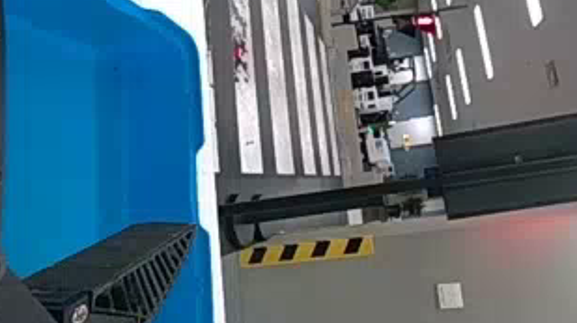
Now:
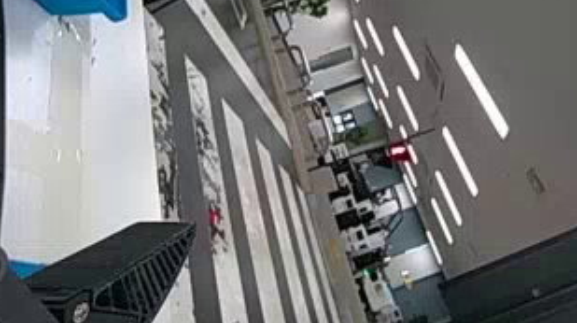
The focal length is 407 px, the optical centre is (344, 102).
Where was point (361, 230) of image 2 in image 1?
[373, 91]
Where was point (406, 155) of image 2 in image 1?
[431, 28]
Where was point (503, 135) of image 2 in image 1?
[535, 23]
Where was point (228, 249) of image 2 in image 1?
[249, 80]
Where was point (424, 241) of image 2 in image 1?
[430, 113]
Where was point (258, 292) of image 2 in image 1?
[272, 122]
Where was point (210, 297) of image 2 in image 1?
[230, 116]
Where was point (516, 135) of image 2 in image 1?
[547, 25]
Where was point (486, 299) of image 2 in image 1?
[472, 156]
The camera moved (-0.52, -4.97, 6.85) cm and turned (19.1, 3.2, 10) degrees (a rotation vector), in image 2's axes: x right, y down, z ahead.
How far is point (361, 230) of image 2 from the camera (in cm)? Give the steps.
In image 1: (373, 91)
Lens distortion: small
Corrected for the turn = (373, 91) rotated by (-19.1, -3.2, -10) degrees = (361, 227)
Disparity in y = 227 - 230 = -3 px, too small to triangulate
Depth by eye ≈ 930.5 cm
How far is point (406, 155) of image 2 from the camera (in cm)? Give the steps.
In image 1: (431, 28)
Lens distortion: small
Corrected for the turn = (431, 28) rotated by (-19.1, -3.2, -10) degrees = (405, 153)
Disparity in y = 153 - 155 = -2 px, too small to triangulate
Depth by eye ≈ 758.7 cm
